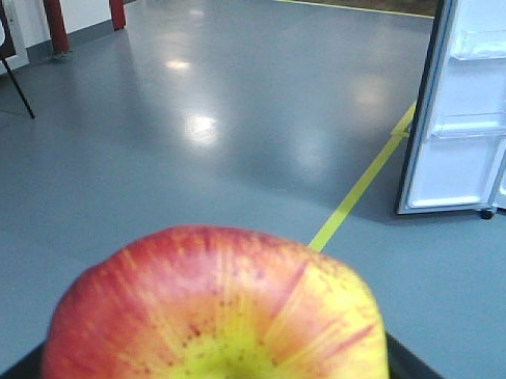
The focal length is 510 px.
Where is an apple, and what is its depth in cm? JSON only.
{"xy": [214, 357], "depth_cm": 8.9}
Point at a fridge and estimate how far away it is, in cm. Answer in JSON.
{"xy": [482, 153], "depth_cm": 190.9}
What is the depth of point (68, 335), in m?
0.088
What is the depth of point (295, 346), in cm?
8.9
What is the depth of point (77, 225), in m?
2.125
